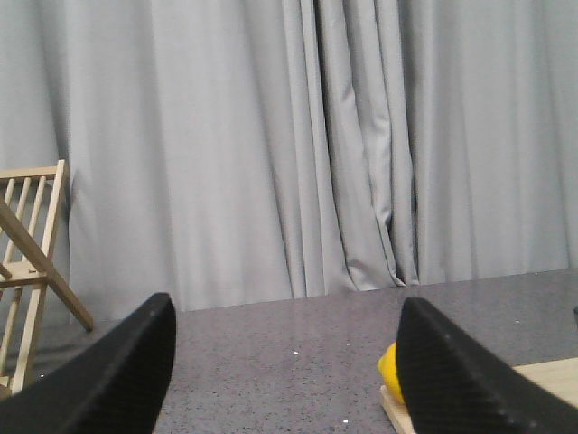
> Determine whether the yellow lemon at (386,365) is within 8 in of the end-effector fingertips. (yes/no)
no
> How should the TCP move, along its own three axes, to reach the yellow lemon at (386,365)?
right 3.8 in / down 9.0 in / forward 9.8 in
